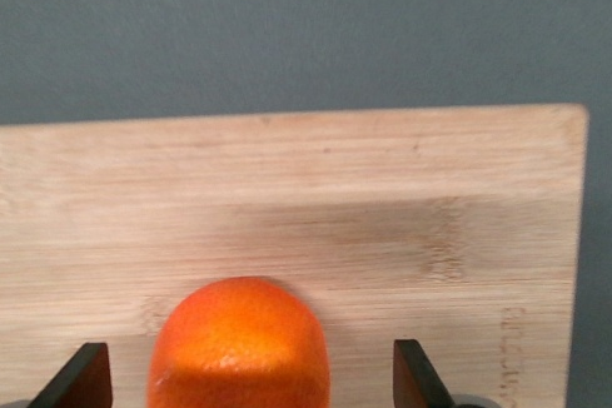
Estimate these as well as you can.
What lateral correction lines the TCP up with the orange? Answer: 0.4 centimeters left
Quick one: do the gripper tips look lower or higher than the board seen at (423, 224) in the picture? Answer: Lower
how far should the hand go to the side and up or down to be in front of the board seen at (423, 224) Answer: 6.8 centimeters right, 4.4 centimeters up
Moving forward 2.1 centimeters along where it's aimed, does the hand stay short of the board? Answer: Yep
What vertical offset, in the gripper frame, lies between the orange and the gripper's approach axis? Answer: 0.4 centimeters up
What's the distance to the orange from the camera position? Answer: About 15.7 centimeters
